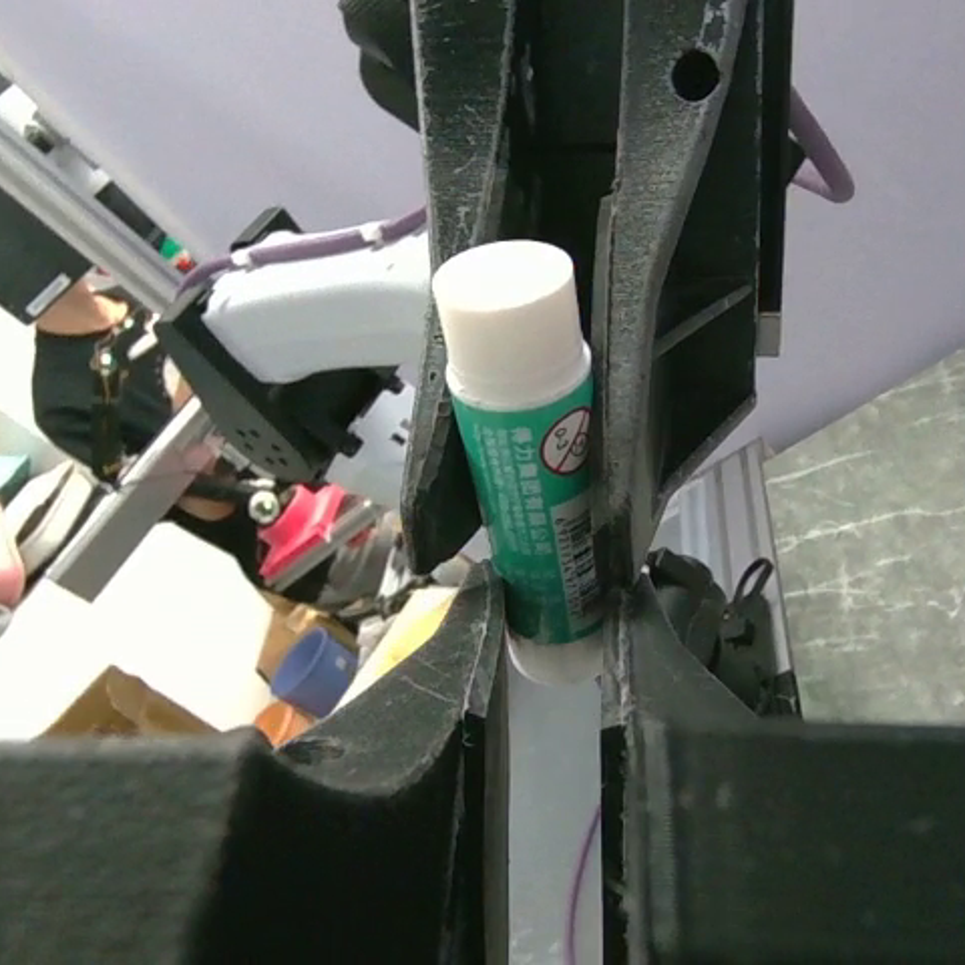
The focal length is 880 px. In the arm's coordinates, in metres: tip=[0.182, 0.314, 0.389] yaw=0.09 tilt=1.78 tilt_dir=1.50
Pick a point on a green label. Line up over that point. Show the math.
Green label: pixel (531, 443)
Where the gripper would land: right of the image
Offset right in the image ~ 0.022 m (measured in the arm's xy plane; from this camera angle, the point appears left of the landing spot)
Offset up in the image ~ -0.017 m
Image right, in the arm's axes = (cos(yaw), sin(yaw)) = (cos(0.09), sin(0.09)) = (0.996, 0.090)
Image up, in the arm's axes = (-sin(yaw), cos(yaw)) = (-0.090, 0.996)
Move = offset right * image right + offset up * image up = 0.022 * (0.996, 0.090) + (-0.017) * (-0.090, 0.996) = (0.023, -0.015) m
Target = tip + move = (0.182, 0.314) + (0.023, -0.015) = (0.205, 0.299) m
Distance to move = sqrt(0.023**2 + (-0.015)**2) = 0.027 m
Already lined up (within 0.02 m)? 0.027 >= 0.02, so no
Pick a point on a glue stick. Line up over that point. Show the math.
Glue stick: pixel (519, 360)
Where the gripper would land: right of the image
Offset right in the image ~ 0.028 m (measured in the arm's xy plane; from this camera angle, the point appears left of the landing spot)
Offset up in the image ~ -0.016 m
Image right, in the arm's axes = (cos(yaw), sin(yaw)) = (cos(0.09), sin(0.09)) = (0.996, 0.090)
Image up, in the arm's axes = (-sin(yaw), cos(yaw)) = (-0.090, 0.996)
Move = offset right * image right + offset up * image up = 0.028 * (0.996, 0.090) + (-0.016) * (-0.090, 0.996) = (0.029, -0.013) m
Target = tip + move = (0.182, 0.314) + (0.029, -0.013) = (0.211, 0.301) m
Distance to move = sqrt(0.029**2 + (-0.013)**2) = 0.032 m
Already lined up (within 0.02 m)? 0.032 >= 0.02, so no
